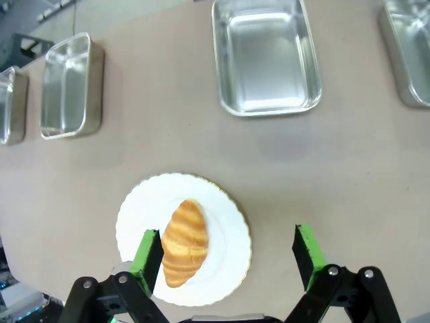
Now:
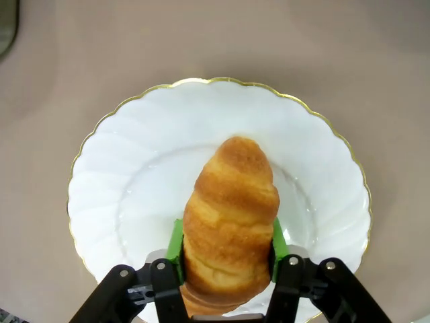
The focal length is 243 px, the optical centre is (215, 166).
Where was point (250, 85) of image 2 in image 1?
[197, 177]
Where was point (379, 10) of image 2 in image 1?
[265, 141]
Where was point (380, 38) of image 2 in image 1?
[262, 156]
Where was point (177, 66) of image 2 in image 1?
[173, 165]
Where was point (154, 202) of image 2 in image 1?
[157, 218]
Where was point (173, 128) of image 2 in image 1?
[169, 189]
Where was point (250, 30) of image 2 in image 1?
[203, 154]
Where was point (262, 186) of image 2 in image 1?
[195, 215]
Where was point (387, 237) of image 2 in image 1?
[270, 255]
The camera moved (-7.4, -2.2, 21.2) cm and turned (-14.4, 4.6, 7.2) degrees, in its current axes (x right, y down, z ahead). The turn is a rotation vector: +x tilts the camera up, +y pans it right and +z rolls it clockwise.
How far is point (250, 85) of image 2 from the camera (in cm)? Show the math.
Match in image 1: (197, 177)
Lens distortion: small
With the camera's turn undone = (197, 177) rotated by (14.4, -4.6, -7.2) degrees = (174, 119)
Shift in x = 174 - 250 = -76 px
Pixels from centre = 174 - 215 = -41 px
Depth = (focal length * move right - pixels from centre * move ahead) / shift = (243 * (-7.4) - (-41) * 21.2) / (-76) = (-1798.2 - (-869.2)) / (-76) = -929 / (-76) = 12.2 cm
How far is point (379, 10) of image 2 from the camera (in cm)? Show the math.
Match in image 1: (265, 141)
Lens distortion: too large to triangulate
Depth ≈ 10.7 cm
